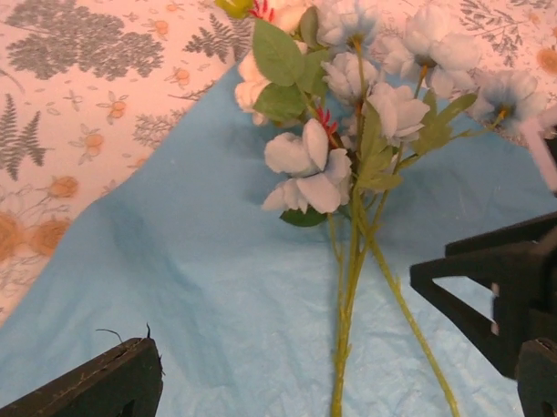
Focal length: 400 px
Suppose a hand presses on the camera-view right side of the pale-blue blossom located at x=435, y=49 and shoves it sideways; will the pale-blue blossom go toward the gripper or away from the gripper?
toward the gripper
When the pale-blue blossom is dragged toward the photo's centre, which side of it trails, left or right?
right
